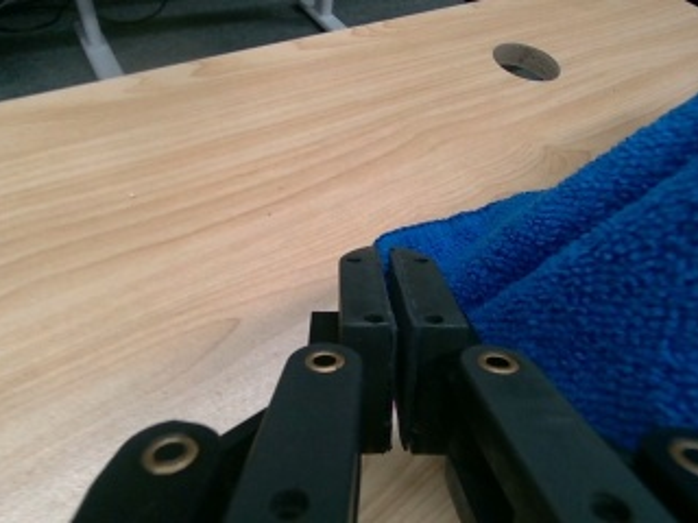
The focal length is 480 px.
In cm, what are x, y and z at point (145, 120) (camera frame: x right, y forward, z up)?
(-10.8, 24.6, 7.4)

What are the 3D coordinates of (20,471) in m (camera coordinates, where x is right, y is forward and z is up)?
(-0.101, 0.142, -0.065)

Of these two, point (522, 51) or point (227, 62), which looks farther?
point (522, 51)

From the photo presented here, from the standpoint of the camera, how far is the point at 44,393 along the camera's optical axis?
0.16 metres

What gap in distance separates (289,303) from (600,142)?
226 mm

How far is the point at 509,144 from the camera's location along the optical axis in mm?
279

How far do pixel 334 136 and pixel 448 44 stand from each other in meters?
0.14

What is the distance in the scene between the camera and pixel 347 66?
1.002 feet

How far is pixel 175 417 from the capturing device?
159 millimetres

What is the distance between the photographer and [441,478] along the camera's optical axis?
6.31 inches

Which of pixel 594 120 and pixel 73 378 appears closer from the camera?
pixel 73 378

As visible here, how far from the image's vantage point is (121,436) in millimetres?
152

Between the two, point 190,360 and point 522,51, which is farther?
point 522,51

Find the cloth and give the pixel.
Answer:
[640, 271]

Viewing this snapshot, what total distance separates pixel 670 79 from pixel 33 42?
1.58 meters

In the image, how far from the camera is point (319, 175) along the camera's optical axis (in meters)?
0.24

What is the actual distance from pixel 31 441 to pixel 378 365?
0.13m

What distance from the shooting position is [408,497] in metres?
0.15
